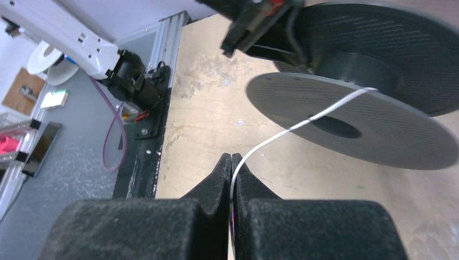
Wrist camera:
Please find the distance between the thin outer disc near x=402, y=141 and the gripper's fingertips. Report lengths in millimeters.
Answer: Looks like 143 mm.
